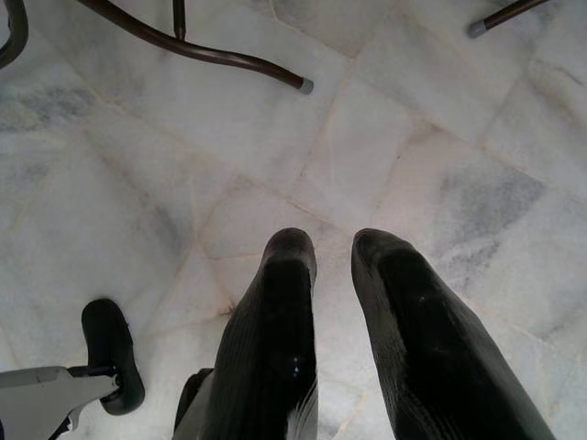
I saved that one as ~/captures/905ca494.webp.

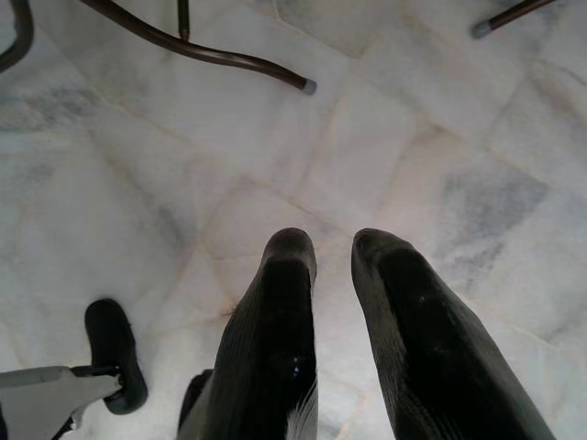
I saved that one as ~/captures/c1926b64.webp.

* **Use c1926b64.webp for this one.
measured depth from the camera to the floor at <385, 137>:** 0.669 m
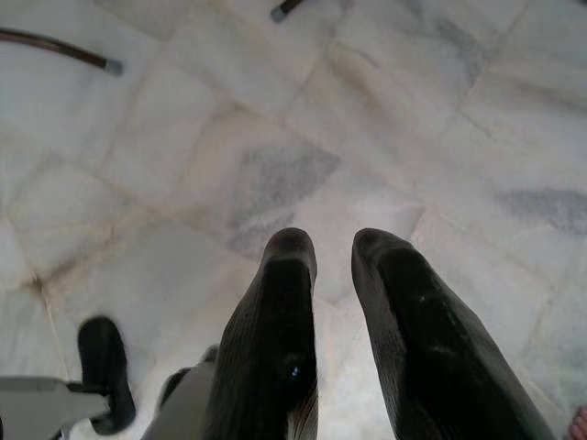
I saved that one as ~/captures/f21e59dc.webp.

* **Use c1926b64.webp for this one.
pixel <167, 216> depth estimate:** 0.662 m
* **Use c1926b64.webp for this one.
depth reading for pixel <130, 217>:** 0.662 m
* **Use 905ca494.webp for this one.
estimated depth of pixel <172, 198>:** 0.661 m
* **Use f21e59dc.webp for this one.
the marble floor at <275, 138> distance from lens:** 0.693 m
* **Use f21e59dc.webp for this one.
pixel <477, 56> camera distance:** 0.726 m
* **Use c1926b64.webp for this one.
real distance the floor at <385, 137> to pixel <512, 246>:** 0.295 m
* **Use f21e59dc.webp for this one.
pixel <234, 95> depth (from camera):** 0.703 m
